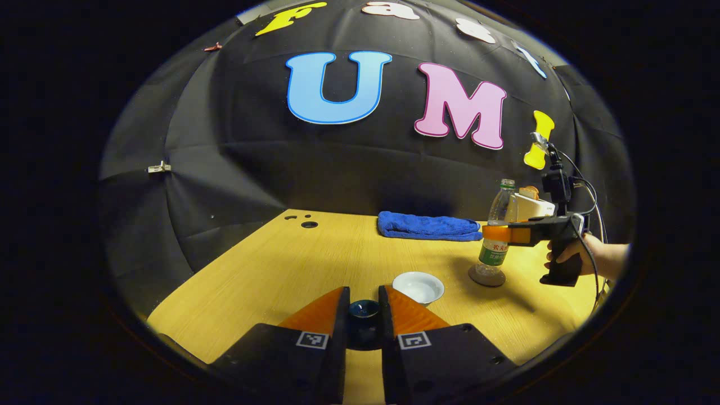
### how far is the spot at 264,219 from the spot at 226,272 in real life
(A) 110.9 centimetres
(B) 29.8 centimetres
(C) 46.2 centimetres
(D) 71.6 centimetres
C

### What is the depth value of the spot at 264,219?
(A) 69.5 centimetres
(B) 114.1 centimetres
A

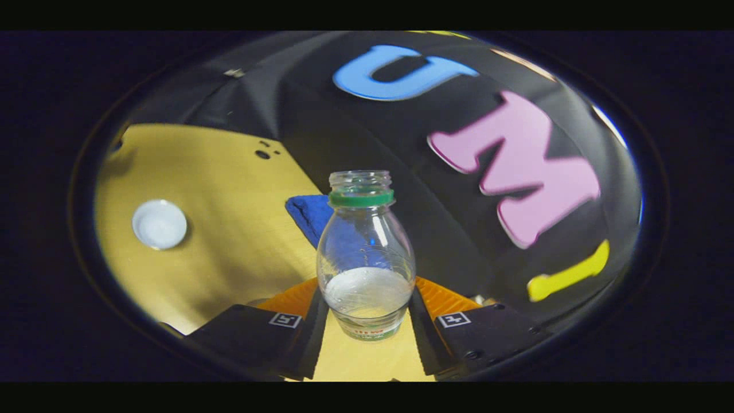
### how far is the spot at 365,104 from the spot at 363,293 in real life
(A) 46.6 centimetres
(B) 24.6 centimetres
A

### What is the depth value of the spot at 264,272?
(A) 11.5 centimetres
(B) 21.4 centimetres
B

